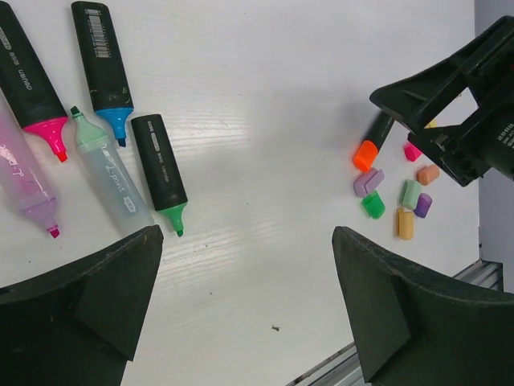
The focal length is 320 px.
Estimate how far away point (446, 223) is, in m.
0.550
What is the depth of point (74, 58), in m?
0.218
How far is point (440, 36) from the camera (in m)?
0.511
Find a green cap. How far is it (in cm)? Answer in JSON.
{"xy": [173, 213], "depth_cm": 25.2}
